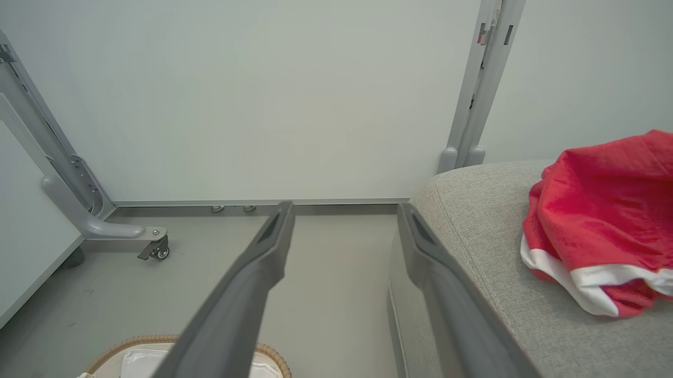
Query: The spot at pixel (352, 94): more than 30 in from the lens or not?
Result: no
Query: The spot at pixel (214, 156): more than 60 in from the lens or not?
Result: no
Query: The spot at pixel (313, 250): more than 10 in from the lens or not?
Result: yes
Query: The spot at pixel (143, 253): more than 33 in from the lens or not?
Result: no
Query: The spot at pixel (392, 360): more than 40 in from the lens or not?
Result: no
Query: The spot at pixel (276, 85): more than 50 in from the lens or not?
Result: no
